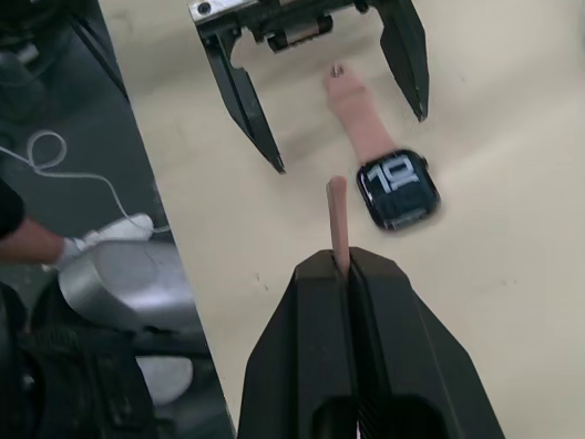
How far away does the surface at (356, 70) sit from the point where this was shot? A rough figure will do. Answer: 26 cm.
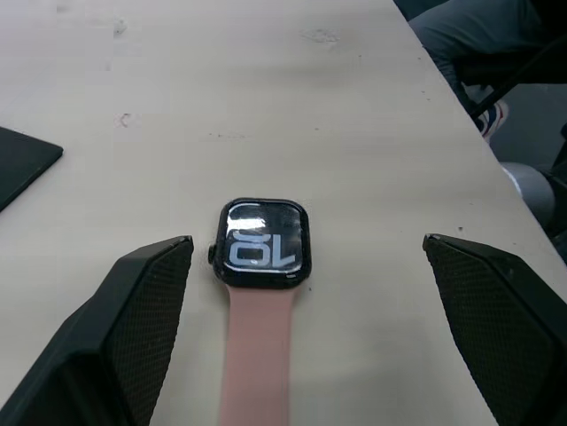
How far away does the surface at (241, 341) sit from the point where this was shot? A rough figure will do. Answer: 11 cm.
